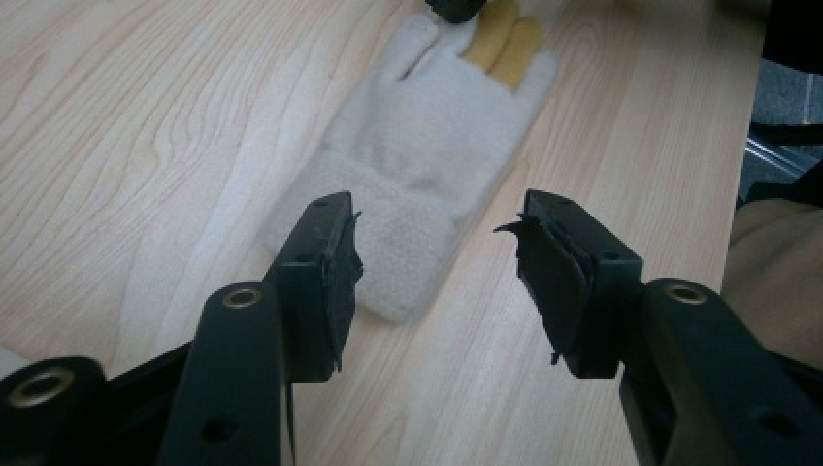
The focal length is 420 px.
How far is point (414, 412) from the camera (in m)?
0.174
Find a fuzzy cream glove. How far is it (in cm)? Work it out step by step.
Position in the image: (427, 131)
Endpoints: (349, 99), (494, 189)
Size in pixels = sqrt((494 - 349)**2 + (189 - 99)**2) = 171 px
Actual size ~ 8.6 cm
Depth = focal length * actual size / size in pixels = 420 * 8.6 / 171 = 21.1 cm
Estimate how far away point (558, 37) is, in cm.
26.5
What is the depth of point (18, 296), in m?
0.166
